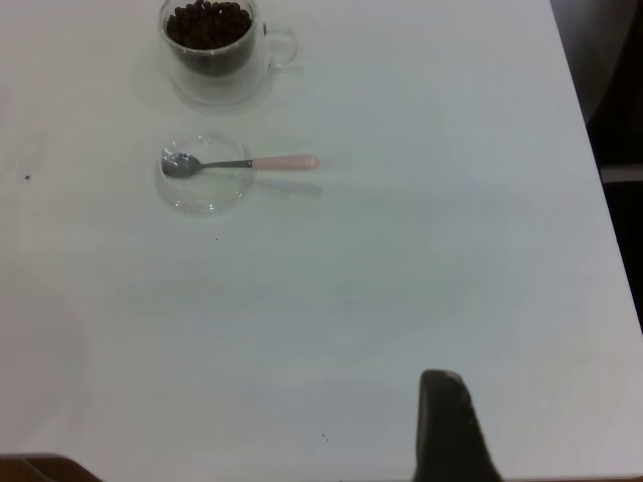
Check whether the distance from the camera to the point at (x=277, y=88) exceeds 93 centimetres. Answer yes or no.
no
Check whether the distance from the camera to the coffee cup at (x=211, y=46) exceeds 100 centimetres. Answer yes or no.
no
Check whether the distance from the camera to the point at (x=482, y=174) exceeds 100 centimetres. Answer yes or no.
no
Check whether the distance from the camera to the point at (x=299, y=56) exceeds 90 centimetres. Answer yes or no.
no
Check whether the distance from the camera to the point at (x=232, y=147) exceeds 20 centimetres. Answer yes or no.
yes
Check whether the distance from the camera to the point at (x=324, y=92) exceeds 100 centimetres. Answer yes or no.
no
